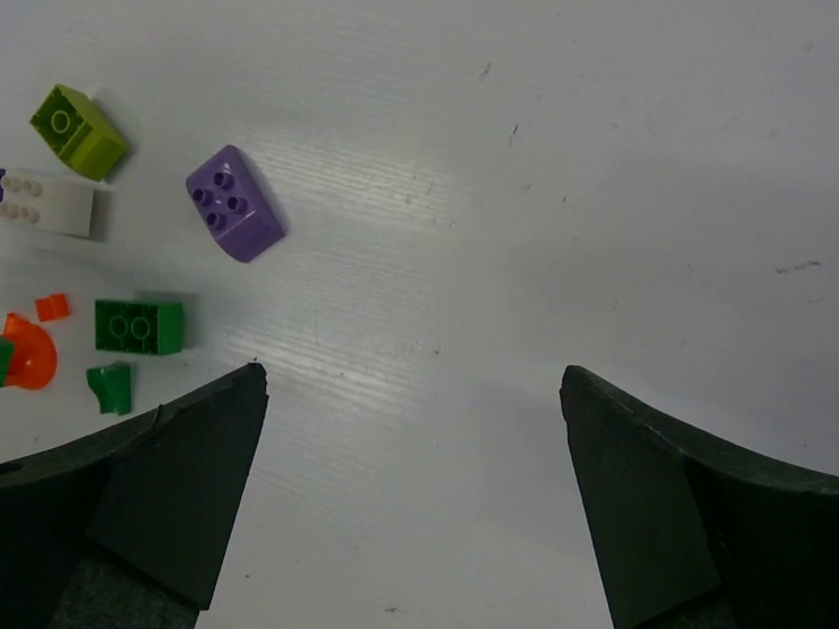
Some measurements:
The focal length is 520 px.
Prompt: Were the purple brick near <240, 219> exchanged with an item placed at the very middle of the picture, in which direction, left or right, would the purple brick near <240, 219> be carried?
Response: right

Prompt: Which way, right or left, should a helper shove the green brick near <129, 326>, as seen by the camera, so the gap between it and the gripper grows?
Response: left

